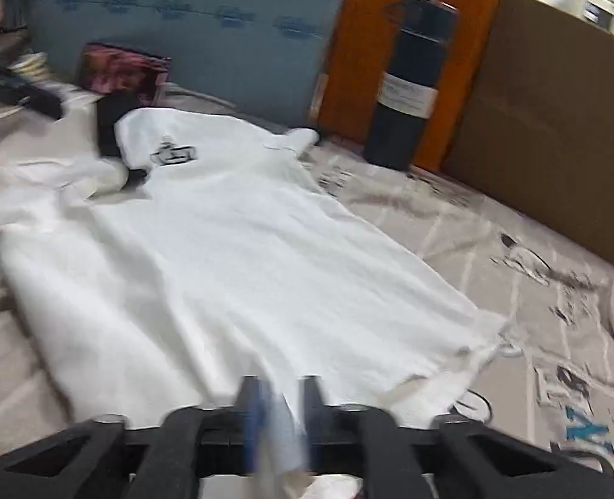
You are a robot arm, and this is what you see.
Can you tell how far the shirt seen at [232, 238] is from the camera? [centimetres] about 29.9 centimeters
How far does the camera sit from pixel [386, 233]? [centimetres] about 38.2 centimeters
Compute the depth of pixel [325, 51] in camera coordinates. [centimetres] about 58.1 centimeters
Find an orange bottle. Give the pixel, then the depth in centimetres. The camera can't see the orange bottle from here.
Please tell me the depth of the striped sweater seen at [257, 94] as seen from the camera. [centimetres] I don't see any striped sweater in this image.
